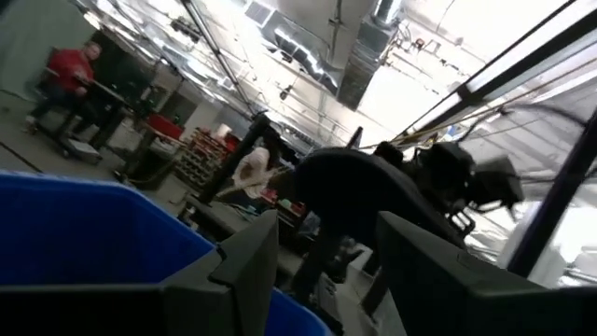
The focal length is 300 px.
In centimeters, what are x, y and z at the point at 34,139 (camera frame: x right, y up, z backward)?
(-278.0, 32.1, -311.6)

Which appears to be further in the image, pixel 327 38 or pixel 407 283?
pixel 327 38

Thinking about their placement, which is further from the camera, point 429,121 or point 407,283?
point 429,121

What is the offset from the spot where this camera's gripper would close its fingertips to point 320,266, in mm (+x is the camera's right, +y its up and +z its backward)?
(31, -185, -531)

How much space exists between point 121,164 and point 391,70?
10.976ft

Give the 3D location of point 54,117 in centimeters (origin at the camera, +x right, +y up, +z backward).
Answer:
(-289.2, 62.3, -349.8)

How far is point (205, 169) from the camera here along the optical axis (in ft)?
15.275

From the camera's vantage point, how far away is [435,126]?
2340mm

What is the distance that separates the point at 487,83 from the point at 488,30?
0.869 m

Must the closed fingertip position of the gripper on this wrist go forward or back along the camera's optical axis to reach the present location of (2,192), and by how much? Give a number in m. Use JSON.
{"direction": "forward", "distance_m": 0.192}

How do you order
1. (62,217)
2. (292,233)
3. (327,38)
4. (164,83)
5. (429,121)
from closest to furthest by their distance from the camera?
(62,217), (292,233), (429,121), (327,38), (164,83)

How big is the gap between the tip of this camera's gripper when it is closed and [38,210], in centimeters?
39.7

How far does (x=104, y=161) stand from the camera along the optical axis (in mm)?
3628

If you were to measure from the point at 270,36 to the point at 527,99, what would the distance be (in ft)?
8.603

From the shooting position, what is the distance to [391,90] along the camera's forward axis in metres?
3.445

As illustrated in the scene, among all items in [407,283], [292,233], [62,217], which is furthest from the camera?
[292,233]

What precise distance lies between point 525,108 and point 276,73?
11.434ft

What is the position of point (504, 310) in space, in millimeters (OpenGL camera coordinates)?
(33, -23, -49)

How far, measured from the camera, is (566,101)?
231.4 centimetres

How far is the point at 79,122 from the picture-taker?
11.439 ft

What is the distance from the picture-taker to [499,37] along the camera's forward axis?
2.221 meters

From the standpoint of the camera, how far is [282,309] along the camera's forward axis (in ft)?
1.502

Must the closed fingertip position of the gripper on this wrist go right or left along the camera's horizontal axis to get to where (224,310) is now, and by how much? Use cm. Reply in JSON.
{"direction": "left", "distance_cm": 2.4}

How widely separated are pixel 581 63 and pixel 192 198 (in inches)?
103.03

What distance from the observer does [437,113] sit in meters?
2.208

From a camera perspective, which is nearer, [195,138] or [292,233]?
[292,233]

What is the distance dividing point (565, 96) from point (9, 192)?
3.116 metres
